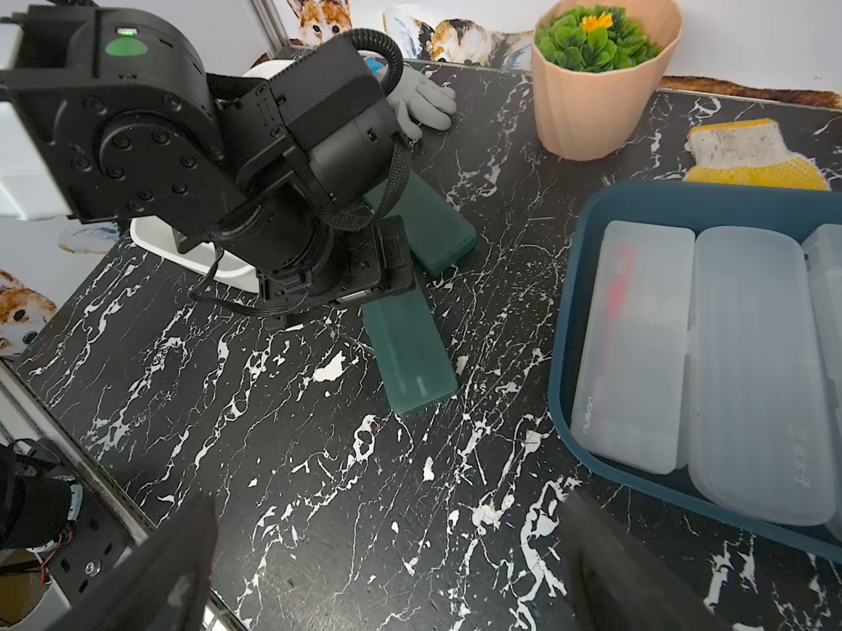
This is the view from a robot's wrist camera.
How much left-right adjustment before the fingers are lined up with the tan plant pot @ column 587, row 106? Use a full sentence.
In the left-right direction, the tan plant pot @ column 587, row 106 is displaced from the claw by 20.0 centimetres right.

Along the tool's pointing axis, how far past the tip is the tan plant pot @ column 587, row 106? Use a full sentence.
Looking down the gripper's axis, the fingertips are behind the tan plant pot @ column 587, row 106 by 37.3 centimetres.

In the camera's picture, would you move the gripper up or down to point at the tan plant pot @ column 587, row 106? Use a full sentence.
The gripper, to aim squarely at the tan plant pot @ column 587, row 106, must move in the image up.

